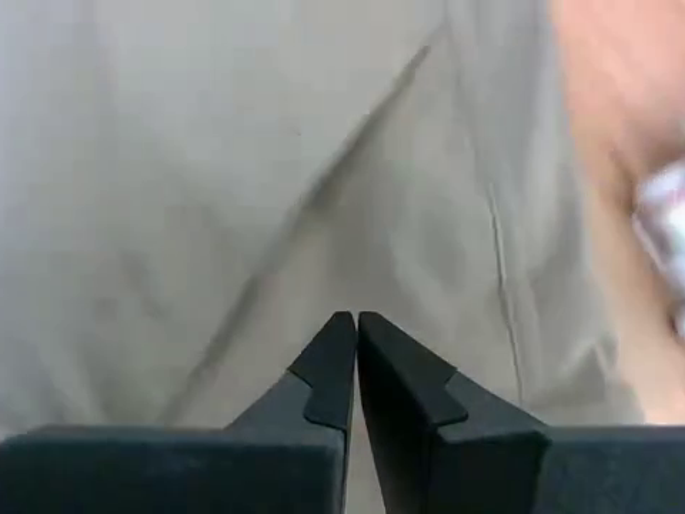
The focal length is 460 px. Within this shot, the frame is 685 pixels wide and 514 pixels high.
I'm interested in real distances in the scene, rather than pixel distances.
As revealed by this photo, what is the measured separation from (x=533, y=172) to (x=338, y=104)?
66mm

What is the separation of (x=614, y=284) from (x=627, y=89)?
0.06m

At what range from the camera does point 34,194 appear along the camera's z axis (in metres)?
0.14

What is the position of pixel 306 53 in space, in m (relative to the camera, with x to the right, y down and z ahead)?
(-0.012, -0.068, 0.154)

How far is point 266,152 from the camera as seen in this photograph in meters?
0.15

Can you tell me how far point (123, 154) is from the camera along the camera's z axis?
14.7 centimetres

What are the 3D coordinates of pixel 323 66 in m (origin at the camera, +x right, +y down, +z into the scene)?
(-0.006, -0.063, 0.153)

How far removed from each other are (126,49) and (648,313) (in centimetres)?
18.5

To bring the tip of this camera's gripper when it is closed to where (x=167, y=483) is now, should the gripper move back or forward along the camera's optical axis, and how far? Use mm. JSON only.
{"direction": "back", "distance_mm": 76}

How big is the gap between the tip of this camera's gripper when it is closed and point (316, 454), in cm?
7.6

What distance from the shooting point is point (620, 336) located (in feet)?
0.46

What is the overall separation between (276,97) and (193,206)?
0.147 feet

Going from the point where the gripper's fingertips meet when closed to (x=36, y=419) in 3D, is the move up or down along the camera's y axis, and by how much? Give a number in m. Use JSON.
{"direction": "down", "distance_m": 0.030}

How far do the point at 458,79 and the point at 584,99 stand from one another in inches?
1.57

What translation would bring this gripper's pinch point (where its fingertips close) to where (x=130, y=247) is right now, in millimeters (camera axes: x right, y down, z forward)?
(-73, -22, 34)

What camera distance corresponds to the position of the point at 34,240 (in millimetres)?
143

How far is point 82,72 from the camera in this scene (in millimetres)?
151

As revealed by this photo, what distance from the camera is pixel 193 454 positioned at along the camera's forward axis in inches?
1.29

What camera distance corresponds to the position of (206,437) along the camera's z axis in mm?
34

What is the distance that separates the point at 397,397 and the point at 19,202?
0.14 m

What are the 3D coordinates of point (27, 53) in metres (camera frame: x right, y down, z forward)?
(-0.107, -0.069, 0.151)

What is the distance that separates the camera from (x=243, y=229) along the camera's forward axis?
14.5cm
